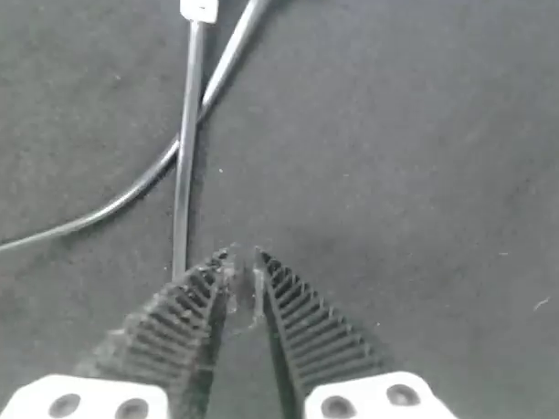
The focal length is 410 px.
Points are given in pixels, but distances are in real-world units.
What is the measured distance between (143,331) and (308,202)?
0.269ft

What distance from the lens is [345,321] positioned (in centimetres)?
9.5

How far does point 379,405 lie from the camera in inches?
2.88

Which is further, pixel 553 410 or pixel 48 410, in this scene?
pixel 553 410

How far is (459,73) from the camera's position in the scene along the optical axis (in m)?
0.153

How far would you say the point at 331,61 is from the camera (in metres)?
0.145

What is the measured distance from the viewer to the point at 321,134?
151mm

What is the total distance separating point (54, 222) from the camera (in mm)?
143

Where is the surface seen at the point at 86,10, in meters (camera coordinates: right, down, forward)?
(-0.061, -0.063, 0.129)

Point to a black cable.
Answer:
(188, 144)

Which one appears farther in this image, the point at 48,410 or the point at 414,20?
the point at 414,20

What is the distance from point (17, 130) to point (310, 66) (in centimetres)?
10.0

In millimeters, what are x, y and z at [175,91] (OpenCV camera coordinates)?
(-35, -40, 139)

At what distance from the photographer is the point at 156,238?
5.92 inches

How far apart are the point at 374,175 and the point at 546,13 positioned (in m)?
0.087

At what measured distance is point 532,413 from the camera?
19.8 cm

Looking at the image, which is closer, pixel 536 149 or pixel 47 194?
pixel 47 194

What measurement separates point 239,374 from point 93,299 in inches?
2.53
